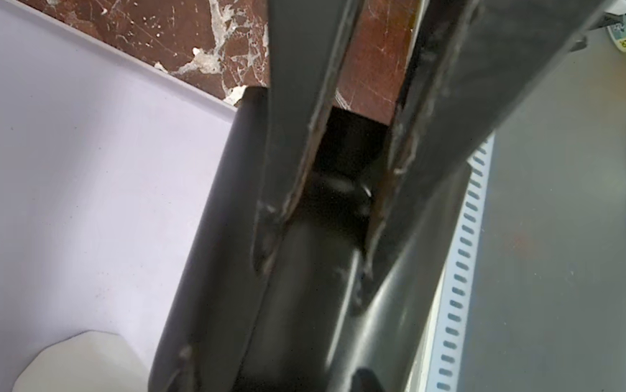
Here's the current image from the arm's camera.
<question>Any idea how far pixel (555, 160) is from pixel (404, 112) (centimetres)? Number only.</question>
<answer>54</answer>
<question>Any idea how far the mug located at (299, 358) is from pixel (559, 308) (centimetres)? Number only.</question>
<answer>55</answer>
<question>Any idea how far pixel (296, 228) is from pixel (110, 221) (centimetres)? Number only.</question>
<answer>23</answer>
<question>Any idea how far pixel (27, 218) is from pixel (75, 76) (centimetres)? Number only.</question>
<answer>8</answer>
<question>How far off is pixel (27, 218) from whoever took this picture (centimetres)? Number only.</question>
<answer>27</answer>
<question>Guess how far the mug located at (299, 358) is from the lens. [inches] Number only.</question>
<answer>4</answer>
